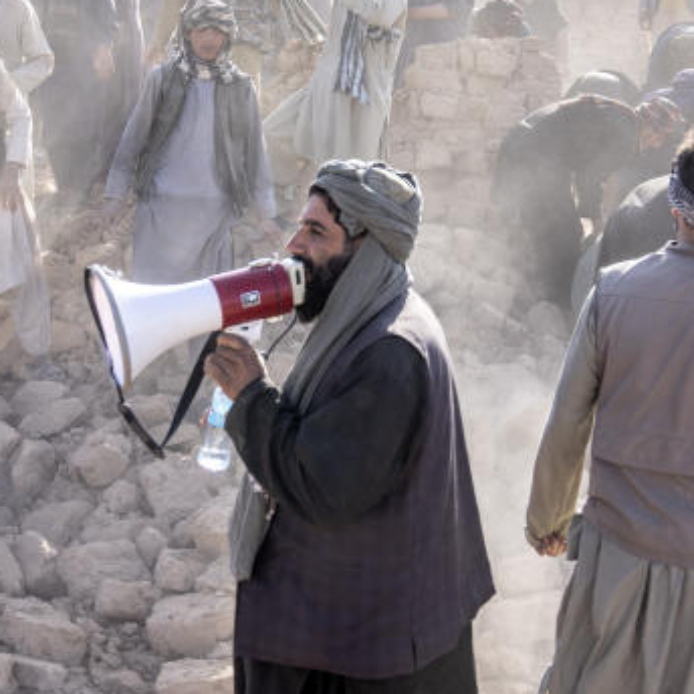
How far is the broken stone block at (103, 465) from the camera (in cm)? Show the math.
Edges: (118, 435), (76, 480)
Physical size ≈ 25.8 cm
Apparent size = √((118 - 76)² + (480 - 435)²) = 62 px
Focal length ≈ 1280 px
Depth = focal length × physical size / apparent size = 1280 × 25.8 / 62 = 532.6 cm
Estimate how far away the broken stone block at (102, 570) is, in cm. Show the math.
Edges: (60, 578), (139, 554)
Physical size ≈ 30.9 cm
Apparent size = √((139 - 60)² + (578 - 554)²) = 83 px
Depth = focal length × physical size / apparent size = 1280 × 30.9 / 83 = 476.5 cm
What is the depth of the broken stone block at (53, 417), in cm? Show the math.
Edges: (20, 430), (87, 406)
Physical size ≈ 32.0 cm
Apparent size = √((87 - 20)² + (430 - 406)²) = 71 px
Depth = focal length × physical size / apparent size = 1280 × 32.0 / 71 = 576.9 cm
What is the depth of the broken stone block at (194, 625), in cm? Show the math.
Edges: (145, 625), (232, 625)
Physical size ≈ 30.2 cm
Apparent size = 232 - 145 = 87 px
Depth = focal length × physical size / apparent size = 1280 × 30.2 / 87 = 444.3 cm
